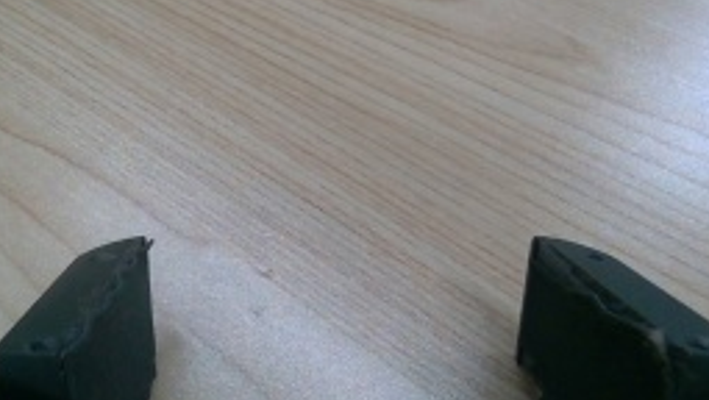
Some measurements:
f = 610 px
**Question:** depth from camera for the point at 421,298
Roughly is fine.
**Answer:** About 14 cm.

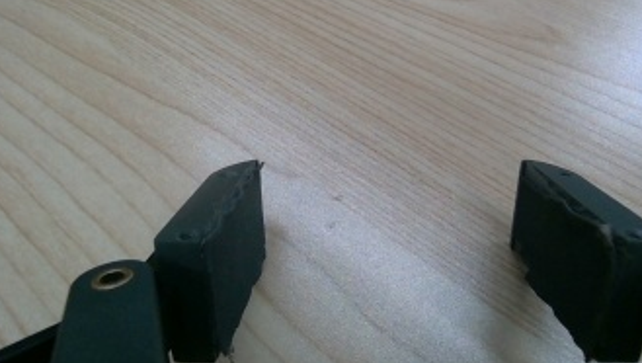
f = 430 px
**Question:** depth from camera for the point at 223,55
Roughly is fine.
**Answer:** About 14 cm.

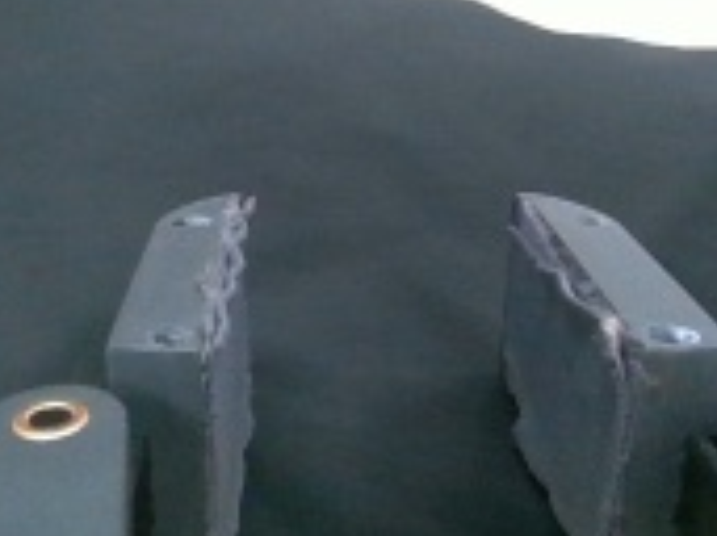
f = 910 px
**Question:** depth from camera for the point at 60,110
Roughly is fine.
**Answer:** About 16 cm.

